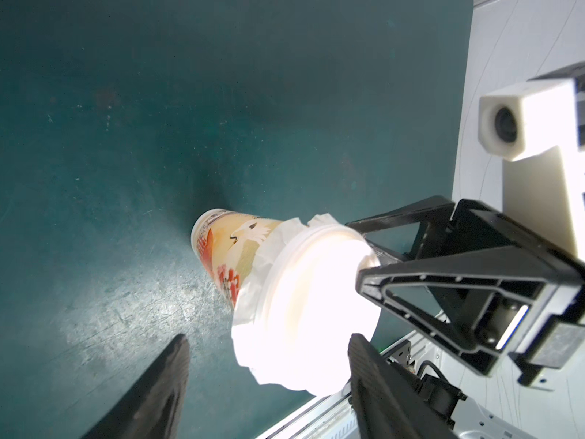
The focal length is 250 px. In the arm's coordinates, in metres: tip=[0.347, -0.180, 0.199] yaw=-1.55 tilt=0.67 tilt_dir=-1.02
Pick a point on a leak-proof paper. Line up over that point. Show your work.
Leak-proof paper: at (249, 300)
Spot straight below the gripper: (234, 315)
Error right in the image ≈ 0.008 m
Error up in the image ≈ 0.006 m
Image right, in the arm's axes = (cos(yaw), sin(yaw)) = (cos(-1.55), sin(-1.55)) = (0.021, -1.000)
Image up, in the arm's axes = (-sin(yaw), cos(yaw)) = (1.000, 0.021)
Move = error right · image right + error up · image up = 0.008 · (0.021, -1.000) + 0.006 · (1.000, 0.021) = (0.006, -0.008) m
Goal = tip + move = (0.347, -0.180) + (0.006, -0.008) = (0.353, -0.188) m
Distance to move = √(0.006² + (-0.008)²) = 0.010 m
Lined up before the move (within 0.02 m)? 0.010 < 0.02, so yes
